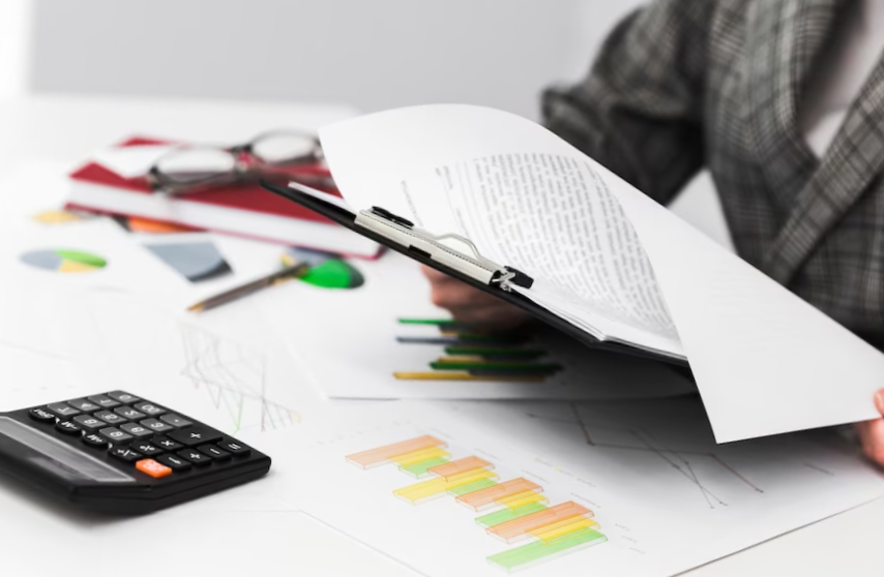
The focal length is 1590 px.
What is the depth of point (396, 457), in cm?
71.2
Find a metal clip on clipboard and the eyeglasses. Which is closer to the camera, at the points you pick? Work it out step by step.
Metal clip on clipboard: pixel (442, 250), depth ≈ 73.1 cm
Eyeglasses: pixel (240, 163), depth ≈ 110.0 cm
Comparison: 73.1 < 110.0
Answer: metal clip on clipboard
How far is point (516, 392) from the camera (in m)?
0.813
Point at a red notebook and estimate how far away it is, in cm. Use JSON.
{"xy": [213, 209], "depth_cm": 105.0}
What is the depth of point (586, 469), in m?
0.735
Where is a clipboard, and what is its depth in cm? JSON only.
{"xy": [451, 263], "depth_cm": 73.0}
